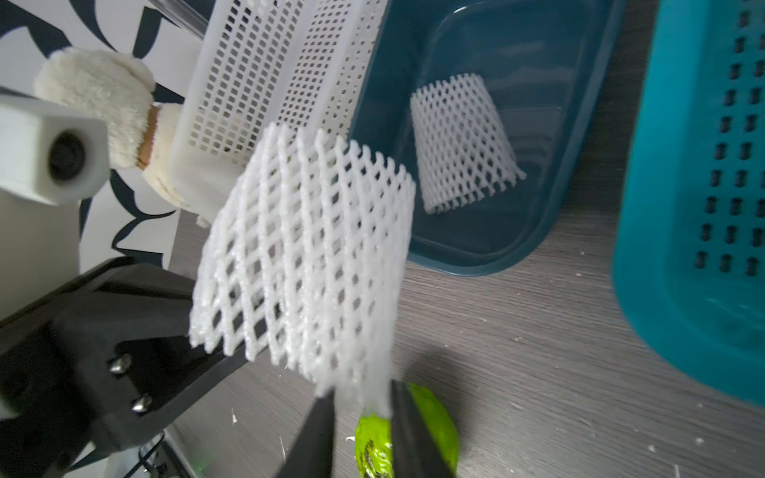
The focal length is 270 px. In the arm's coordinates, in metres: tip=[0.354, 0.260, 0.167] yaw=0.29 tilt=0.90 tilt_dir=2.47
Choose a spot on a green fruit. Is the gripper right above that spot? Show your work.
Green fruit: pixel (373, 430)
Spot straight below the gripper: (382, 389)
Gap right in the picture: about -0.055 m
Gap up in the picture: about -0.047 m
Picture right, in the arm's axes = (cos(yaw), sin(yaw)) = (cos(0.29), sin(0.29)) = (0.958, 0.286)
Picture up, in the arm's axes = (-sin(yaw), cos(yaw)) = (-0.286, 0.958)
Move = gap right * picture right + gap up * picture up = -0.055 * (0.958, 0.286) + (-0.047) * (-0.286, 0.958) = (-0.039, -0.061) m
Target = tip + move = (0.354, 0.260) + (-0.039, -0.061) = (0.315, 0.199) m
Distance to move = sqrt((-0.039)^2 + (-0.061)^2) = 0.072 m
Lined up (within 0.02 m)? 0.072 >= 0.02, so no
